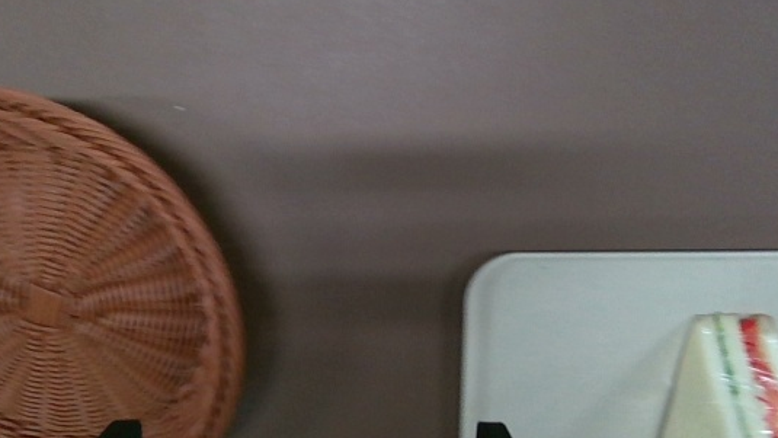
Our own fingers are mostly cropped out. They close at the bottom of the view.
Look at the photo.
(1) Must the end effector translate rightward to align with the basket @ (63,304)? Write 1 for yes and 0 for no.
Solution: 0
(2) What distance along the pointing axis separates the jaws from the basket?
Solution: 233 mm.
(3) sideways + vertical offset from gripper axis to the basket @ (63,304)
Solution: 193 mm to the left; 27 mm down.
